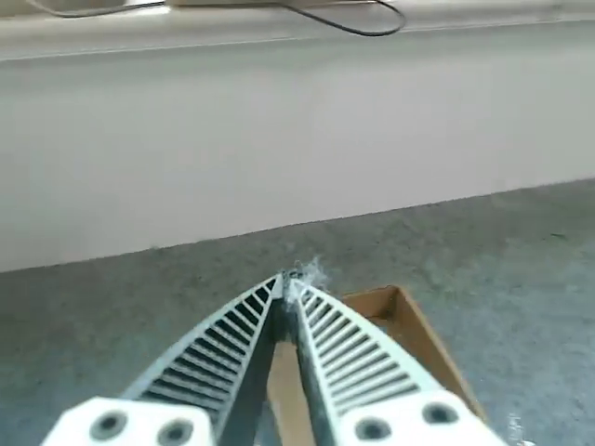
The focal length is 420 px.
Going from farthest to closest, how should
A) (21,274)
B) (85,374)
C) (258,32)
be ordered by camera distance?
(21,274) > (85,374) > (258,32)

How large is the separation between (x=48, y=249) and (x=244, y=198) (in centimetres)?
22.5

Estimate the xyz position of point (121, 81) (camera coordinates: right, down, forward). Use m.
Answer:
(-0.158, -0.127, 0.380)

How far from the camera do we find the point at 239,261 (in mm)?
492

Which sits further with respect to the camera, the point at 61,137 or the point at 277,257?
the point at 277,257

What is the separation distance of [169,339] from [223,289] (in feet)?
0.253

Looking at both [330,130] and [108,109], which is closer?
[108,109]

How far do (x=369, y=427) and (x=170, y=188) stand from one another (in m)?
0.424

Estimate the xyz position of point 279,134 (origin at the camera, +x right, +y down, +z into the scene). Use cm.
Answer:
(-1.9, -9.5, 45.4)

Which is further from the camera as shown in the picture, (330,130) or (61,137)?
(330,130)

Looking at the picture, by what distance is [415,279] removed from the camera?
0.474m

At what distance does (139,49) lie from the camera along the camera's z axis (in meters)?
0.340

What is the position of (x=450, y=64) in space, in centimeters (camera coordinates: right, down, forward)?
(16.4, -16.9, 45.1)

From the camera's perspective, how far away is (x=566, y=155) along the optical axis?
0.587 metres

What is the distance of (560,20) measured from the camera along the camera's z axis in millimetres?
419

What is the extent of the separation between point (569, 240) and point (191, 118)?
0.473m

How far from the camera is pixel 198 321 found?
0.428m

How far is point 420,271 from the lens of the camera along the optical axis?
0.483m

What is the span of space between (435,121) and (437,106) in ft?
0.063

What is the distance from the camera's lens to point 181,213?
48.7 cm

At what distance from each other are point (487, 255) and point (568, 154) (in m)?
0.217

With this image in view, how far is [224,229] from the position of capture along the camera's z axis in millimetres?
519

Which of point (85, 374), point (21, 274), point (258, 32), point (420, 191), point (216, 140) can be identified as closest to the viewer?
point (258, 32)
